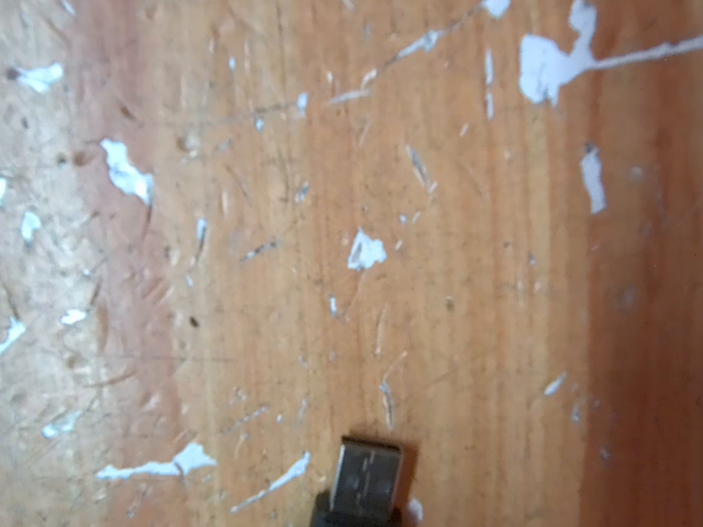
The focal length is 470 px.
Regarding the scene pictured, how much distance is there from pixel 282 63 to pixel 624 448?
96 mm

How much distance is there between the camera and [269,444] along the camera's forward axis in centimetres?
9.0

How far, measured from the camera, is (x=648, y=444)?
9.3 centimetres

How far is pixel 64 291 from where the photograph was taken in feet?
0.281

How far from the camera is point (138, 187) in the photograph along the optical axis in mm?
85

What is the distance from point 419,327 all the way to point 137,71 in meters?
0.065

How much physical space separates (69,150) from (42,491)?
0.062 m

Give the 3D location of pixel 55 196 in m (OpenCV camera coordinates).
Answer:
(-0.053, -0.011, 0.084)

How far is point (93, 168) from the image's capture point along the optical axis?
8.4 cm

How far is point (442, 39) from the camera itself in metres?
0.085

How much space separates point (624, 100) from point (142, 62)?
3.33 inches

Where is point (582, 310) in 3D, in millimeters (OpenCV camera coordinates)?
(44, 9, 90)

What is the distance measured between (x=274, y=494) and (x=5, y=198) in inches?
2.82

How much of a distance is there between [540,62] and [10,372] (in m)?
0.111

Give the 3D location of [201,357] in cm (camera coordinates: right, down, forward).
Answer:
(-2.9, 1.7, 8.8)

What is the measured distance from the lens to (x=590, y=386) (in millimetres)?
91

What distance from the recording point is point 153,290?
8.6 centimetres

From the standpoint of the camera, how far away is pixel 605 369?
3.59 inches
